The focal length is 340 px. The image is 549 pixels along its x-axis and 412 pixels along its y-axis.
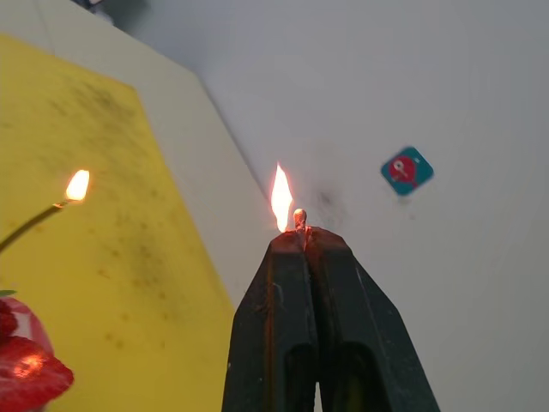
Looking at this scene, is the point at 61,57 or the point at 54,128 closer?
the point at 54,128

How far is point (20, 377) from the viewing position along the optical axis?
134 millimetres

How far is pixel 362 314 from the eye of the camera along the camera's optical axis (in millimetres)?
63

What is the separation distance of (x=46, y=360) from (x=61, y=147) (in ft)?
0.866

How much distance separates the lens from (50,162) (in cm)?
31.8

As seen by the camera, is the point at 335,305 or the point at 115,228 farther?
the point at 115,228

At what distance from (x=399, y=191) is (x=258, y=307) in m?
0.588

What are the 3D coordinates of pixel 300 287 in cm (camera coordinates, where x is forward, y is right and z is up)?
(6.9, 0.5, -1.7)

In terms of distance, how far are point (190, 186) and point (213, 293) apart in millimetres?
192

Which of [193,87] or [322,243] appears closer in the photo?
[322,243]

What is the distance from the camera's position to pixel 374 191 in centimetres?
62.6

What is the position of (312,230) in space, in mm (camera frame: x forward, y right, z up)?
(93, 10, -7)

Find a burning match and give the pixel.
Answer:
(298,216)

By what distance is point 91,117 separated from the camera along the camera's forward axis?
408mm

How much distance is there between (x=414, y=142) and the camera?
0.604 m

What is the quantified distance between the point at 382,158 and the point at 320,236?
57.9 centimetres

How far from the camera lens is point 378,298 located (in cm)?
6.8

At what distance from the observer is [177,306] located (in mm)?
334
